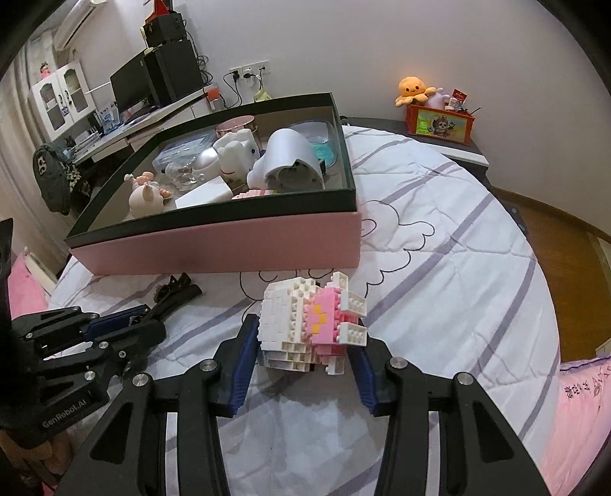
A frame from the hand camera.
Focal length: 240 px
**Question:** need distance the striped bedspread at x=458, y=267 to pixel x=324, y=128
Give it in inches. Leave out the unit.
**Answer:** 8.0

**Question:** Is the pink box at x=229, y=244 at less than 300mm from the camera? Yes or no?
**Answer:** yes

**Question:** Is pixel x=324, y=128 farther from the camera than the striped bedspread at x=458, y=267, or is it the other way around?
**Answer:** pixel x=324, y=128

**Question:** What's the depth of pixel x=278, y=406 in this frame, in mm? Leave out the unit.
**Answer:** 103

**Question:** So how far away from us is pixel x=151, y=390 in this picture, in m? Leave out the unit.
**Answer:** 0.061

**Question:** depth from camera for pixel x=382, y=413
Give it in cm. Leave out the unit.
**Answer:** 6.3

